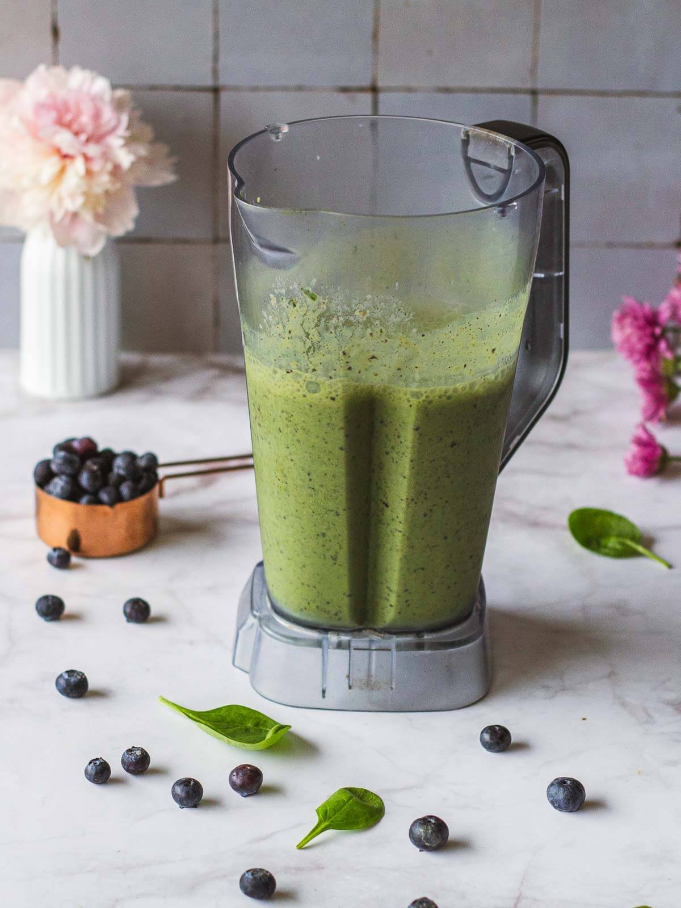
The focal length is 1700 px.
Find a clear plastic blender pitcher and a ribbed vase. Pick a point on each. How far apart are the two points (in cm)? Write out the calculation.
Clear plastic blender pitcher: pixel (389, 375), depth: about 67.7 cm
Ribbed vase: pixel (69, 319), depth: about 99.8 cm
Gap in the image plane: about 18.5 cm
Depth gap = 99.8 - 67.7 = 32.1 cm
Straight-line distance = sqrt(gap in the image plane^2 + depth gap^2) = sqrt(18.5^2 + 32.1^2) = 37.0 cm
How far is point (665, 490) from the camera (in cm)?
92.4
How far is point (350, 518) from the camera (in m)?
0.710
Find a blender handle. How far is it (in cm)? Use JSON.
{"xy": [544, 291], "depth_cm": 75.5}
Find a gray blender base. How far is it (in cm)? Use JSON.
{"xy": [360, 661], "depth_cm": 72.7}
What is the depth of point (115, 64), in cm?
103.7
